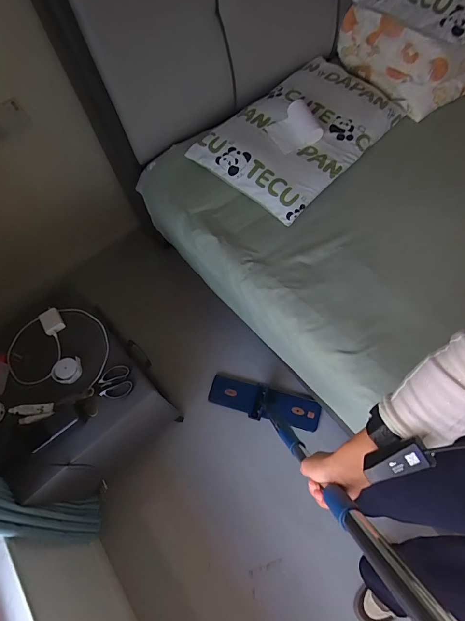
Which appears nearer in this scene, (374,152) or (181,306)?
(374,152)

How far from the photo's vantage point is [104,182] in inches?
51.89

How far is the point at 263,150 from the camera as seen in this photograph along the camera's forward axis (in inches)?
41.17

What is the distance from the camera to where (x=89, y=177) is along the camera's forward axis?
1299 millimetres

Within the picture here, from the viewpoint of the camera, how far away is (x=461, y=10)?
1.055 m

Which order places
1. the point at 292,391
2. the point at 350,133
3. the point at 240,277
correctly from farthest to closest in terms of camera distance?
1. the point at 292,391
2. the point at 350,133
3. the point at 240,277

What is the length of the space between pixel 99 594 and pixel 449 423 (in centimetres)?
104.6

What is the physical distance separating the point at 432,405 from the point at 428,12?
1.305 meters

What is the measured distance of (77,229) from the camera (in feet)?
4.740

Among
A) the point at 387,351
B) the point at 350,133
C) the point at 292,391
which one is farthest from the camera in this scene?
the point at 292,391

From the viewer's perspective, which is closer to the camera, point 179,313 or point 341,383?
point 341,383

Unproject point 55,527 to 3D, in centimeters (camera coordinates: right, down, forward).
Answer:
(-45.7, 56.1, 89.1)

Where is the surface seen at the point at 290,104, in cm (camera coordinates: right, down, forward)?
(18.4, -65.3, 109.2)

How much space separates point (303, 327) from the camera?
0.899 metres

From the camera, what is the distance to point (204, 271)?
1.123m

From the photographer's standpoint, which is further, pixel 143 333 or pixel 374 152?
pixel 143 333

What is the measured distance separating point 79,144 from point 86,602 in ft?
4.504

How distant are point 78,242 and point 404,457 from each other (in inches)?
57.75

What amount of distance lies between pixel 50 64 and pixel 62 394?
3.056ft

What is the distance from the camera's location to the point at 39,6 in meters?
0.835

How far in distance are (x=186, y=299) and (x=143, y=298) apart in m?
0.210

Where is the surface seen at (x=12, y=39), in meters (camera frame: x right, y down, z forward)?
(-0.602, -0.743, 0.942)

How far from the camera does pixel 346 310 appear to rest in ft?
2.971
